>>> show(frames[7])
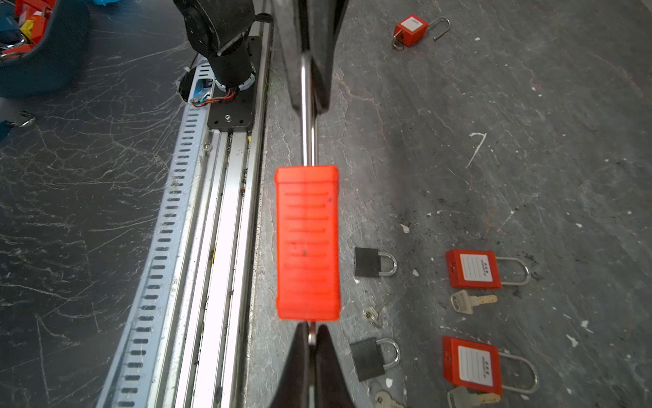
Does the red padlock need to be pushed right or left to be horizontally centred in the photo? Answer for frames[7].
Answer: left
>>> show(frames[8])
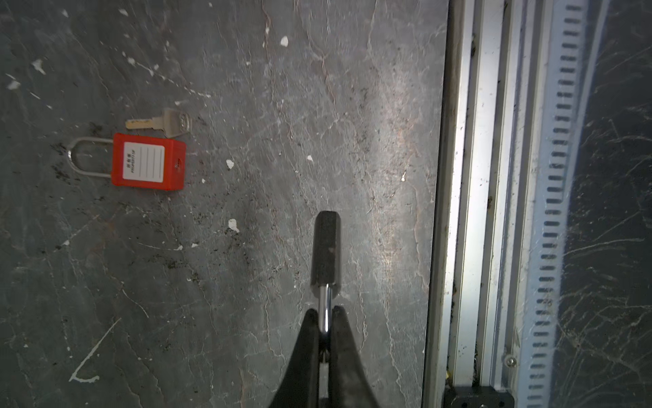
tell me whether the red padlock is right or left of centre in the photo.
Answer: left
